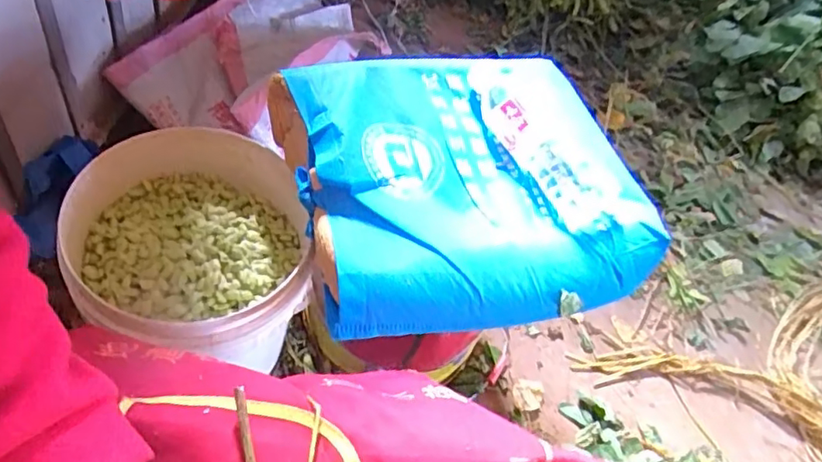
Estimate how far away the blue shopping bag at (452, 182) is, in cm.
63.3
